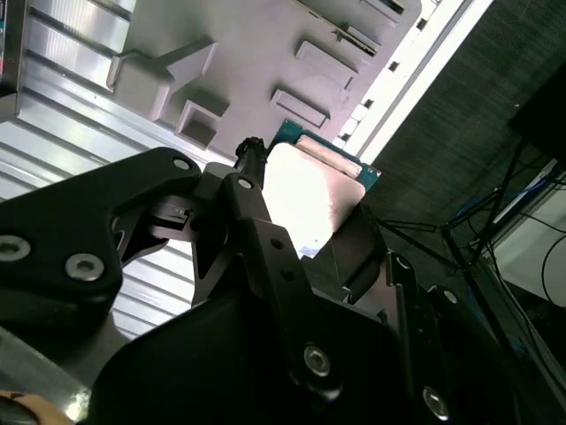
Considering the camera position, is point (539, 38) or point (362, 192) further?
point (539, 38)

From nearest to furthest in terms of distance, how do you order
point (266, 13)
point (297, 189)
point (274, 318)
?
point (274, 318) → point (297, 189) → point (266, 13)

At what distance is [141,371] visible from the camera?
5.7cm

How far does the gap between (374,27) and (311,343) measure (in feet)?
1.003

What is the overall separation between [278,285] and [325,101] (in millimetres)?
287

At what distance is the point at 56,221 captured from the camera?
7.0 cm

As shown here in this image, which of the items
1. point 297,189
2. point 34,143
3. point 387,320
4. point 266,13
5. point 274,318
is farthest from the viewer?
point 34,143

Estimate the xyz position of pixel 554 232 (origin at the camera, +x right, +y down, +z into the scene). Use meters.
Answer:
(0.956, 0.080, 1.216)

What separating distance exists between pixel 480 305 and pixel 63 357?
108.0cm

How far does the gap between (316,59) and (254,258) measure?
0.267 meters

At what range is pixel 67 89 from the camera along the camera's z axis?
356mm

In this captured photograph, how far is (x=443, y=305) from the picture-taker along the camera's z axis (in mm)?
108

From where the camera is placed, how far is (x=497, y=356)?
9.5 centimetres

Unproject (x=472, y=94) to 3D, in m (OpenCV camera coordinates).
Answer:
(0.615, -0.372, 1.119)

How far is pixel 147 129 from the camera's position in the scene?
1.222ft

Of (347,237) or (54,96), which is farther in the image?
(54,96)

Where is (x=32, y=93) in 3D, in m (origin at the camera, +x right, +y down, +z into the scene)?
(-0.259, -0.121, 0.359)

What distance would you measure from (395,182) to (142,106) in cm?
120.8

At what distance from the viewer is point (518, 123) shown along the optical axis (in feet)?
3.749

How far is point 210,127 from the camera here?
1.175 feet

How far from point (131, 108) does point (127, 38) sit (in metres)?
0.154

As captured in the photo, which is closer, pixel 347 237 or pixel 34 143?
pixel 347 237

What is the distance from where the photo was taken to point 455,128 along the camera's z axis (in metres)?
1.184
